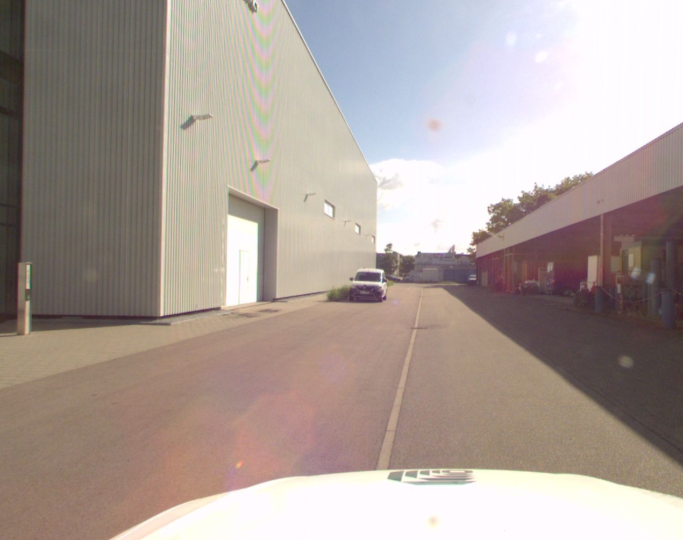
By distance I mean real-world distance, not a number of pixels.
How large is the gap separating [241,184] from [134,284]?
7072mm

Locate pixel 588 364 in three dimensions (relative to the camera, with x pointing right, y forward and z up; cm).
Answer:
(403, 797, -153)

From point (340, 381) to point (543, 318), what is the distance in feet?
36.7

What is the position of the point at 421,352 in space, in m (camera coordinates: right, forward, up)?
(1.66, 10.25, -1.63)

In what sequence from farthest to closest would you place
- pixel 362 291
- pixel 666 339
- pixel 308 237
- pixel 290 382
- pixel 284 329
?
1. pixel 308 237
2. pixel 362 291
3. pixel 284 329
4. pixel 666 339
5. pixel 290 382

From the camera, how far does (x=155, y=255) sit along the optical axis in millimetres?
14969

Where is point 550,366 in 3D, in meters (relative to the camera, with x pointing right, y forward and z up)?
(3.41, 8.02, -1.54)

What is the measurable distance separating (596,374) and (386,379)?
3.12 meters

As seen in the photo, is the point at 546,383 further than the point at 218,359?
No

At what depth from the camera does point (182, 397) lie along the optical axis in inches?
255

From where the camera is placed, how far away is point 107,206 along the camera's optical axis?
49.9ft

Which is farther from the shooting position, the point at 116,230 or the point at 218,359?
the point at 116,230

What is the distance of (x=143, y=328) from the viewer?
547 inches

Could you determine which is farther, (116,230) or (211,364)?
(116,230)

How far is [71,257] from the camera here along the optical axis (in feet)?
50.5

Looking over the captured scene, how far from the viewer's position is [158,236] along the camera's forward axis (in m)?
15.0

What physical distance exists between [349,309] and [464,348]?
12.1 metres

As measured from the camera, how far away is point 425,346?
11.1 meters

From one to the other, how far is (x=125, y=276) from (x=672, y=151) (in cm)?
1576

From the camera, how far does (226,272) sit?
19.5m

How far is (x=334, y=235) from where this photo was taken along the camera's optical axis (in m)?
40.7

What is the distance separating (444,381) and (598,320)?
10.3 meters

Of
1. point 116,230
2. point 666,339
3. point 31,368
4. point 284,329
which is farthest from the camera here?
point 116,230
